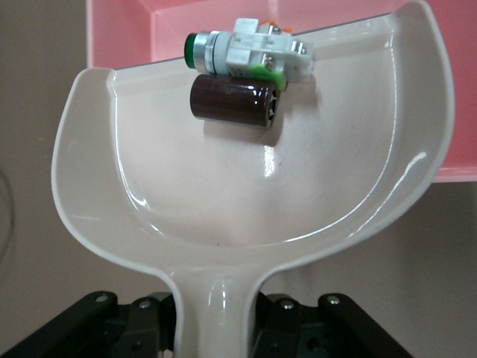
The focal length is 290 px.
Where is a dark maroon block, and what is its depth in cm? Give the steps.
Position in the image: (231, 103)
Endpoints: (190, 94), (277, 105)
Size in pixels = √((277 − 190)² + (105 − 94)²) = 88 px
Actual size ≈ 4.9 cm
Distance = focal length × actual size ÷ size in pixels = 290 × 4.9 ÷ 88 = 16.1 cm
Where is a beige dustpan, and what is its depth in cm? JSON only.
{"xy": [245, 194], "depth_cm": 16.8}
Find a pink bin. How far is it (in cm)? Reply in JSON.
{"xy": [120, 29], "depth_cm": 30.9}
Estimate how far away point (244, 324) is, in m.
0.105
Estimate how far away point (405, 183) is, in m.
0.123
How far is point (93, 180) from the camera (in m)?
0.166
